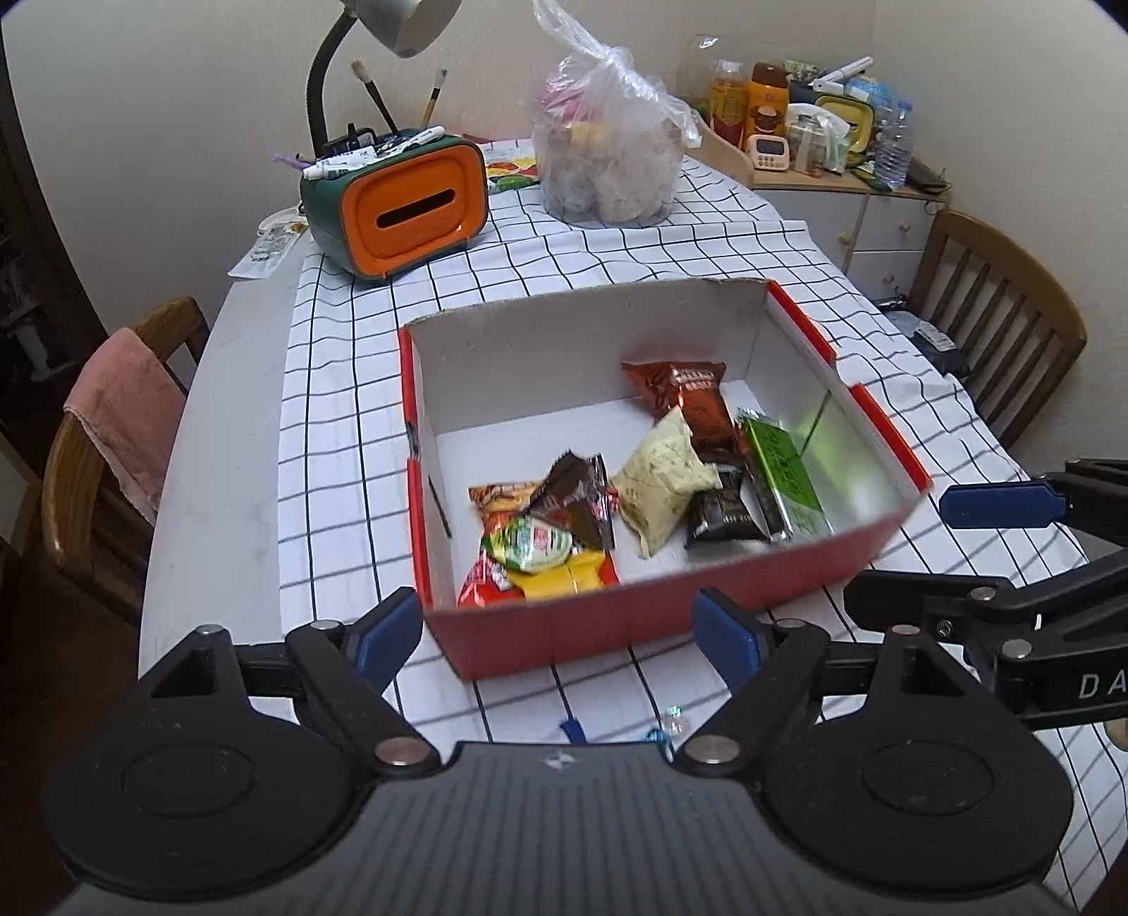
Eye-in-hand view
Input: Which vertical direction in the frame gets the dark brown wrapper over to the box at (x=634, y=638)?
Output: down
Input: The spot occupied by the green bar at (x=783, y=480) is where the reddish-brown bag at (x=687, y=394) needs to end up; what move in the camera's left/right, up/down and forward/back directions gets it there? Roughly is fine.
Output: 64 mm right, then 60 mm down, then 22 mm back
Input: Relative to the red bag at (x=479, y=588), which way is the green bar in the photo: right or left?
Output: right
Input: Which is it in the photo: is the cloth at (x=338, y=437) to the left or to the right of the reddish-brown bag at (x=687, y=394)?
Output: left
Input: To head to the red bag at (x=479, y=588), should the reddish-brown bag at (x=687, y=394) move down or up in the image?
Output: down
